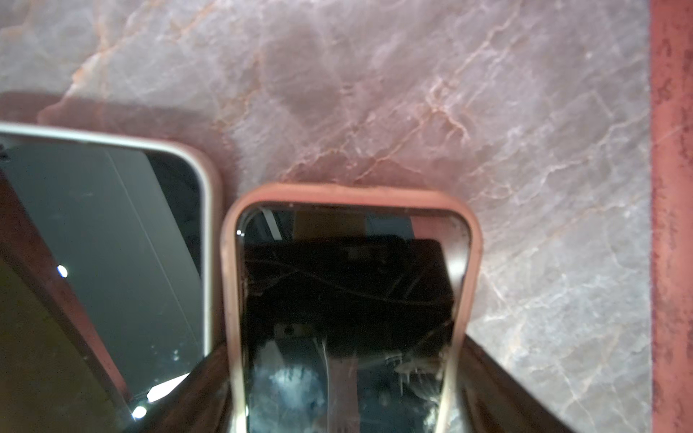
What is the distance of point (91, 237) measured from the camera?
8.2cm

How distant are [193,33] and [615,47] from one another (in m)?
0.147

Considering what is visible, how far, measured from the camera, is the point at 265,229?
0.255ft

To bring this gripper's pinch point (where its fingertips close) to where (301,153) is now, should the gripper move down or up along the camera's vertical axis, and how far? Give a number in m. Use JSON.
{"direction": "up", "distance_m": 0.070}

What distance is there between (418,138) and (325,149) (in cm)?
3.4

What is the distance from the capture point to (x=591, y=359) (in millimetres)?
116

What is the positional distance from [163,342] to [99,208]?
0.050 m

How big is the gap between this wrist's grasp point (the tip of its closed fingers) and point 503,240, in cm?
7.7

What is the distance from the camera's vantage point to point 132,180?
3.10 inches

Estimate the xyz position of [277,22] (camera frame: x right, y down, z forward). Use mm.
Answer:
(-21, -57, 77)

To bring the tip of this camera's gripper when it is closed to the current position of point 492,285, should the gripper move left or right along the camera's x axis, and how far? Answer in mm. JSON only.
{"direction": "right", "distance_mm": 63}

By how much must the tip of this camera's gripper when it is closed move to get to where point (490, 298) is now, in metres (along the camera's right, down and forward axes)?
(0.063, -0.017, 0.009)

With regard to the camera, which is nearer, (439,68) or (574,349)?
(439,68)

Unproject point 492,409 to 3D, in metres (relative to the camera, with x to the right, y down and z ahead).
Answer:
(0.046, 0.056, 0.075)

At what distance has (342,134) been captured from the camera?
0.086 metres

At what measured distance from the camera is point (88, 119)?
0.256ft

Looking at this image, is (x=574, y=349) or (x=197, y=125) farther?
(x=574, y=349)

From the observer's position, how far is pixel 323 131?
85mm

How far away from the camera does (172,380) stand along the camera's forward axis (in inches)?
3.74

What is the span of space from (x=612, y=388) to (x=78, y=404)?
24.0 centimetres

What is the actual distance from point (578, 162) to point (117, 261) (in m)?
0.175

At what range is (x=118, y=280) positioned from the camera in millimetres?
86

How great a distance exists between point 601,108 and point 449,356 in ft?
0.341

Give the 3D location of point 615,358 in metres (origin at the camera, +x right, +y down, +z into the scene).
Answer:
(0.132, 0.066, 0.117)

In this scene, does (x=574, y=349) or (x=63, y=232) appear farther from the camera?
(x=574, y=349)
